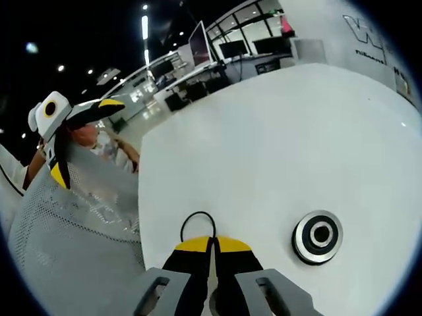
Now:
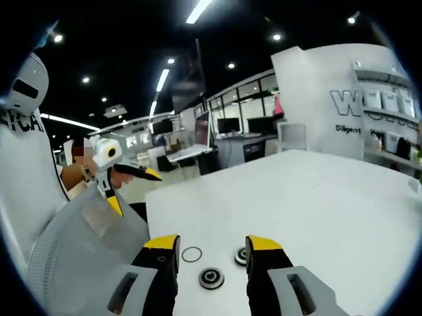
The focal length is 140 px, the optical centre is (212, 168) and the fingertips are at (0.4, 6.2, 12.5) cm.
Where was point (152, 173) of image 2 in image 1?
[110, 103]
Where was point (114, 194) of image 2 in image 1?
[60, 161]
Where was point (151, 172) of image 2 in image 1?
[109, 102]
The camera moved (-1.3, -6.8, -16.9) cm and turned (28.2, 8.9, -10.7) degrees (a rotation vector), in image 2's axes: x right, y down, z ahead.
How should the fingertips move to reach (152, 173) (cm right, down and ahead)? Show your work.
Same point in image 1: (110, 103)
Lens distortion: too large to triangulate
Depth: about 33.1 cm
Right of the camera: about -15.2 cm
Down from the camera: about 1.2 cm
From the fingertips = (right, down, depth) - fingertips = (-15.2, 1.2, 33.1) - (0.4, 6.2, 12.5) = (-15.6, -5.0, 20.6) cm
Between the fingers? no
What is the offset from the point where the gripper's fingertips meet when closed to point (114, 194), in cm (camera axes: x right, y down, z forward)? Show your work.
Same point in image 1: (60, 161)
Lens distortion: too large to triangulate
Depth: about 24.0 cm
Right of the camera: about -20.9 cm
Down from the camera: about 5.5 cm
From the fingertips = (right, down, depth) - fingertips = (-20.9, 5.5, 24.0) - (0.4, 6.2, 12.5) = (-21.3, -0.7, 11.5) cm
Between the fingers? no
